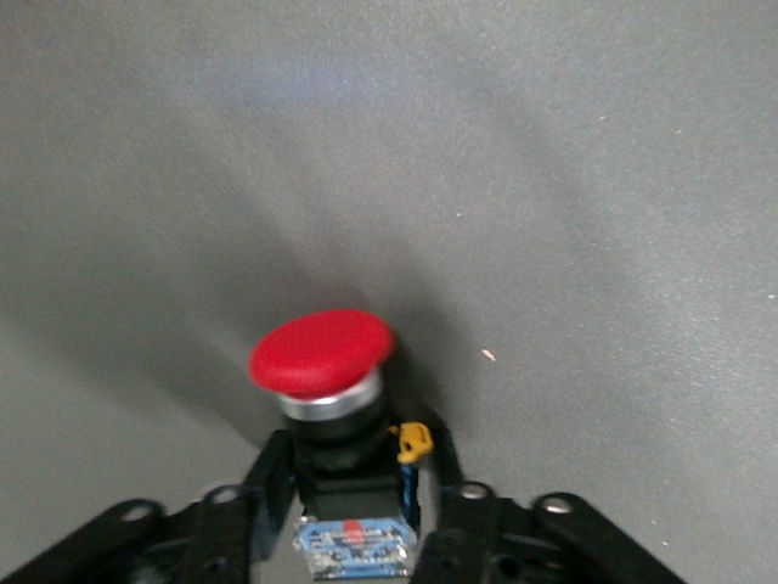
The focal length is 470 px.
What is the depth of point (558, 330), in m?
0.14
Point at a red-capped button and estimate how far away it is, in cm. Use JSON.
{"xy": [317, 355], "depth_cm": 12.3}
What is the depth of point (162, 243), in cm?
14.5
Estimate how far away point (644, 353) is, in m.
0.14
